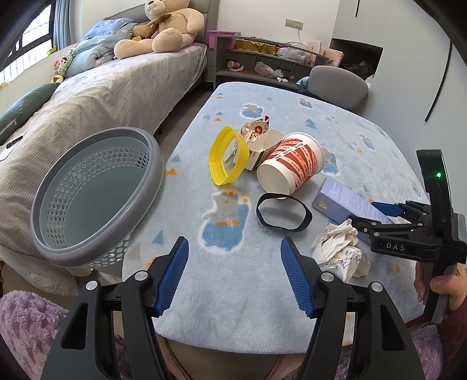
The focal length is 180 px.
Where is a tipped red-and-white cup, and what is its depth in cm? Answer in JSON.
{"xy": [292, 169], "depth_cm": 20.1}
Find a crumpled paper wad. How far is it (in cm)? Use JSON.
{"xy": [341, 251], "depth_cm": 16.3}
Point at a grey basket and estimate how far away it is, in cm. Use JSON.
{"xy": [96, 193], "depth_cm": 32.6}
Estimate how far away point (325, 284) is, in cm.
6.7
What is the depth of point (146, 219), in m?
0.20
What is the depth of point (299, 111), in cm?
42.9
